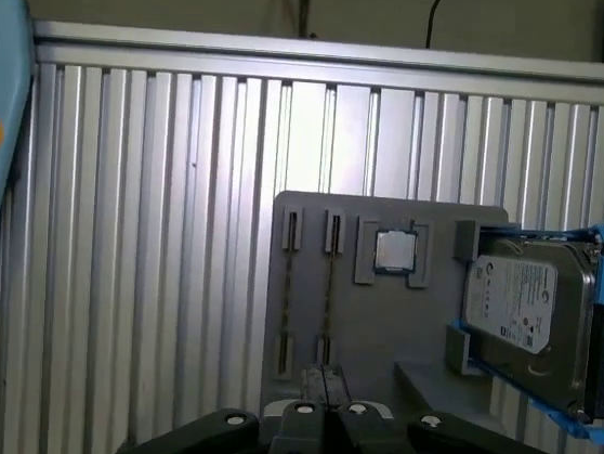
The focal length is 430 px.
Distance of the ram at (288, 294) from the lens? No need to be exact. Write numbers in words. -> Thirty-seven centimetres
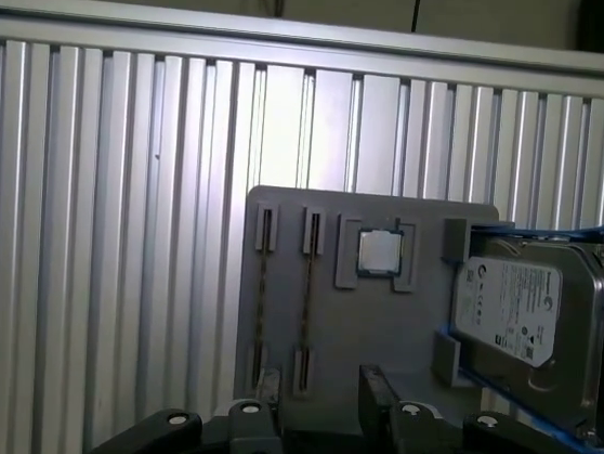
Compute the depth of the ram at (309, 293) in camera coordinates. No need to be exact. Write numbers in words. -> Thirty-four centimetres
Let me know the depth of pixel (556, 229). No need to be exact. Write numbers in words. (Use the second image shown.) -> Thirty-seven centimetres
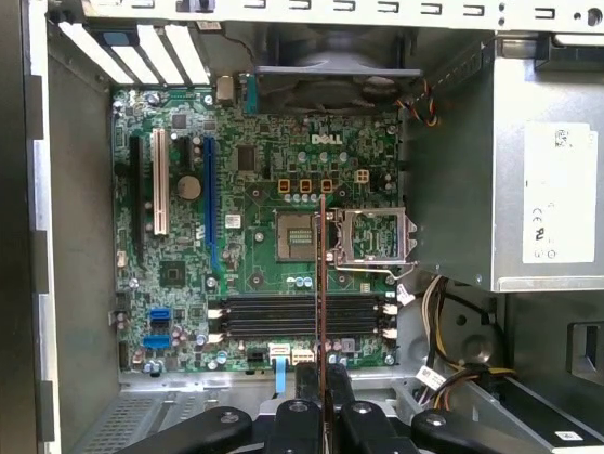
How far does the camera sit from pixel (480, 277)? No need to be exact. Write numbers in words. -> Twenty-five centimetres
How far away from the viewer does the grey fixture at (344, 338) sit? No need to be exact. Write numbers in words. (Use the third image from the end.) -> Thirty-seven centimetres
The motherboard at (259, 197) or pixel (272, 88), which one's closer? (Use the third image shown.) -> Pixel (272, 88)
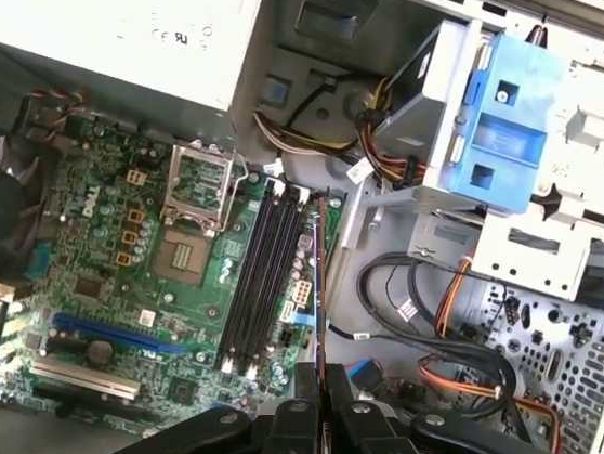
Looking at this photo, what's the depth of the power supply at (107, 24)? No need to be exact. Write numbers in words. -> Twenty-one centimetres
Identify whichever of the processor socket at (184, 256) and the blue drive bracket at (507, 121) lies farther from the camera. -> The processor socket
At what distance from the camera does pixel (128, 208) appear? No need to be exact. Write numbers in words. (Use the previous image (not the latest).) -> Thirty-six centimetres
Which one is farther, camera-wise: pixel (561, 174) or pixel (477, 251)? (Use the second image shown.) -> Pixel (561, 174)
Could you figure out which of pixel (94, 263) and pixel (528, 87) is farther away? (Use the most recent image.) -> Pixel (94, 263)
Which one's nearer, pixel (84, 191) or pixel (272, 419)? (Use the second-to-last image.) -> Pixel (272, 419)
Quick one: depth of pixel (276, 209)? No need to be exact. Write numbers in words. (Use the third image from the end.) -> Thirty-two centimetres
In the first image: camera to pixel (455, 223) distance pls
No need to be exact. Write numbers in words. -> Thirty-eight centimetres
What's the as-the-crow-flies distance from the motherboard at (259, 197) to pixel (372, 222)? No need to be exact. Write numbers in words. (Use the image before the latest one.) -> Ten centimetres
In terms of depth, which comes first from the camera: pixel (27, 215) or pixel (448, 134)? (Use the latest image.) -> Pixel (448, 134)
